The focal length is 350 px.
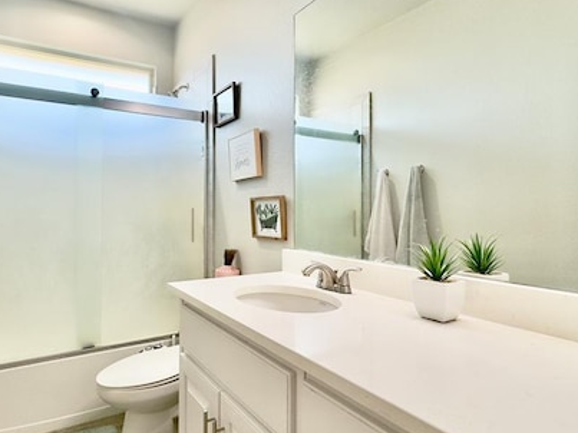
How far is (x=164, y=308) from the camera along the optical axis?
229cm

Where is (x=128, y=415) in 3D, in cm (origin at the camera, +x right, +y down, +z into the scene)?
(-77, 94, 161)

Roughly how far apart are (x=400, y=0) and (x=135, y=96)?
1714 mm

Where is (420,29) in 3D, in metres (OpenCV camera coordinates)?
(0.40, -0.58, 1.15)

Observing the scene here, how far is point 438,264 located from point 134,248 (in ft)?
6.12

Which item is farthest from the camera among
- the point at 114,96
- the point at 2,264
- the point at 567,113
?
the point at 114,96

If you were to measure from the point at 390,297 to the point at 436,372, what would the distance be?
560 mm

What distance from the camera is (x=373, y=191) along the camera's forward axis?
128cm

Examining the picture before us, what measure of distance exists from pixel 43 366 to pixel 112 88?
5.60 ft

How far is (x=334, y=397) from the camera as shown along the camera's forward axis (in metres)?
0.64

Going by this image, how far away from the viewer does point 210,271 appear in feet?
7.56

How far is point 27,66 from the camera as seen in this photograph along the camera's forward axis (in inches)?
90.7

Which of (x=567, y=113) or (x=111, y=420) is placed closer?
(x=567, y=113)

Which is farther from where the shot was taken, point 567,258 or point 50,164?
point 50,164

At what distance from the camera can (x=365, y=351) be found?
0.70m

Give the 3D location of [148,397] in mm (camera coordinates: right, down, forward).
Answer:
(-629, 797, 1506)

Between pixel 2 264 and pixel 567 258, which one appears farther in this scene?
pixel 2 264

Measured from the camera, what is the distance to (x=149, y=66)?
2.74m

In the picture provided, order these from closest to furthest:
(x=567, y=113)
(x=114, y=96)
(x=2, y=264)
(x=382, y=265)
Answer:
(x=567, y=113)
(x=382, y=265)
(x=2, y=264)
(x=114, y=96)

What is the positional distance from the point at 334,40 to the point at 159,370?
1.66 m

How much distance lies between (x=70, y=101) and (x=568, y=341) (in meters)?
2.45

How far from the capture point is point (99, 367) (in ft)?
6.49

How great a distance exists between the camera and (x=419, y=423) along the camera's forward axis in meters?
0.48
